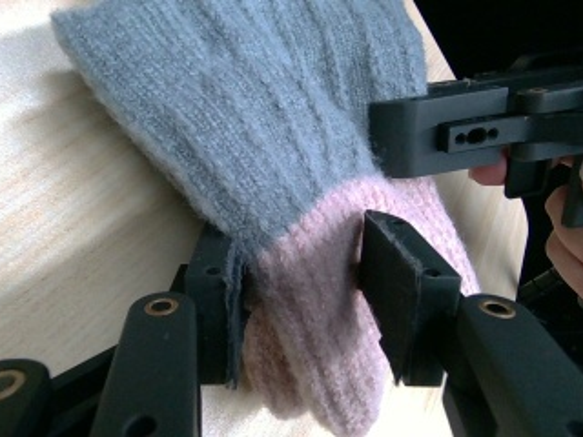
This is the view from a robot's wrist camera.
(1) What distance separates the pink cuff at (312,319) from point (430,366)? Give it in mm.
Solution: 25 mm
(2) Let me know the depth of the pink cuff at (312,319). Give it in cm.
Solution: 8.8 cm
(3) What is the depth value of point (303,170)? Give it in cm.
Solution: 9.2 cm
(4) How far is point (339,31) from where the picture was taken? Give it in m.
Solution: 0.109 m
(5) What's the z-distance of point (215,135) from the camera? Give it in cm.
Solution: 8.6 cm
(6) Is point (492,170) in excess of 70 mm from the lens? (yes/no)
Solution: yes
